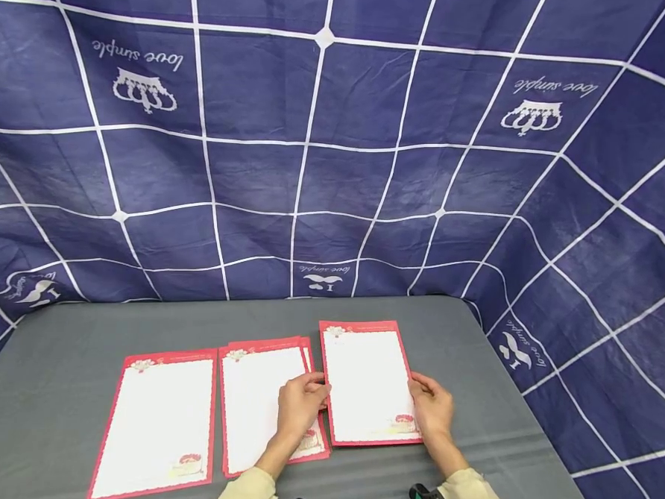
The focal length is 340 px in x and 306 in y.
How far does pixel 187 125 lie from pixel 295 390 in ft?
1.57

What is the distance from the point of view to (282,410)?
53.3cm

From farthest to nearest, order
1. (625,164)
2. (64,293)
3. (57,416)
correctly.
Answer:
(64,293)
(57,416)
(625,164)

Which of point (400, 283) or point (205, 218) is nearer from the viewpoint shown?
point (205, 218)

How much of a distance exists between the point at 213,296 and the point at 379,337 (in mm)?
382

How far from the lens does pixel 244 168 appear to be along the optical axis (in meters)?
0.55

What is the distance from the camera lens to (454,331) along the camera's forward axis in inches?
32.70

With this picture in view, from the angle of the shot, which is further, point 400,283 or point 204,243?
point 400,283

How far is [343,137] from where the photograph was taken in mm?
516

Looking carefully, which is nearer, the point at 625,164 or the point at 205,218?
the point at 625,164

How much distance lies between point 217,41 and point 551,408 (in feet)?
2.76

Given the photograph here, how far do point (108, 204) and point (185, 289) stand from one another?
0.27 meters

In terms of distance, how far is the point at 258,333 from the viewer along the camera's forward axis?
74.7 cm

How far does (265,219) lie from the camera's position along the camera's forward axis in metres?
0.64

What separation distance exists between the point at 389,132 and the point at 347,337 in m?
0.44

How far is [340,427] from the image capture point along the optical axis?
1.864ft

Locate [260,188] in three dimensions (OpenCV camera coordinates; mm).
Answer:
(-123, -115, 579)

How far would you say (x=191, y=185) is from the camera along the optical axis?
0.59 m

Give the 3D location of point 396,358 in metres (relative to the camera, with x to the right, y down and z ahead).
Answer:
(0.128, 0.242, 0.692)

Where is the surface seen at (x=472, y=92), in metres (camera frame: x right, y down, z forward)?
(0.222, -0.279, 0.546)

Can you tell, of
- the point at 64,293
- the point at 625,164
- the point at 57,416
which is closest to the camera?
the point at 625,164

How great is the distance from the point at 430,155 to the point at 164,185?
0.46 m

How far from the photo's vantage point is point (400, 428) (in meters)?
0.59
